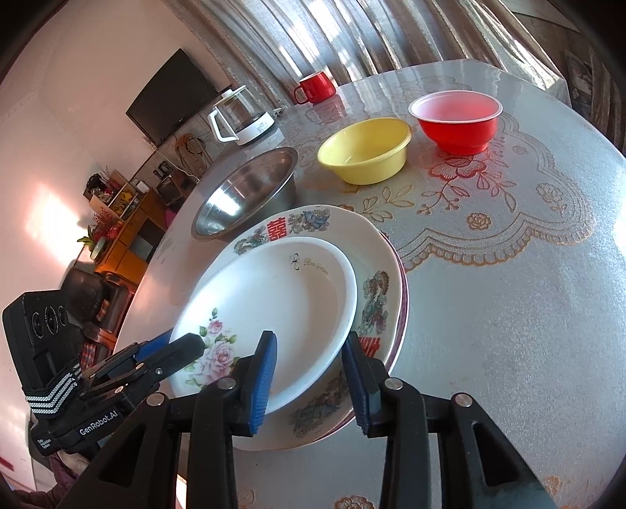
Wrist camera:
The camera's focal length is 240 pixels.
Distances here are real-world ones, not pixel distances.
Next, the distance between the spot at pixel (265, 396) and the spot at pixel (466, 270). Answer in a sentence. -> A straight line from the spot at pixel (265, 396) to the spot at pixel (466, 270) would be 15.5 cm long.
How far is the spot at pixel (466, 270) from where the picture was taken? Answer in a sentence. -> Seen from the camera, the spot at pixel (466, 270) lies at a depth of 14.8 cm.
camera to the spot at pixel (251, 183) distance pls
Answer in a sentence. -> The distance between the lens and the spot at pixel (251, 183) is 33.3 cm.
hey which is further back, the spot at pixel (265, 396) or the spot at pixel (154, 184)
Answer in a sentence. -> Comparing the spot at pixel (265, 396) with the spot at pixel (154, 184), the object at greater depth is the spot at pixel (154, 184).
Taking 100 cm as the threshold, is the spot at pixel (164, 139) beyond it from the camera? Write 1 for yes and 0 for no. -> 1
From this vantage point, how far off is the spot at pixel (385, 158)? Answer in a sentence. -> From the lens, the spot at pixel (385, 158) is about 20.4 cm away.
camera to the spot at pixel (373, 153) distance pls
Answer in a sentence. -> In this image, the depth of the spot at pixel (373, 153) is roughly 27.7 cm.
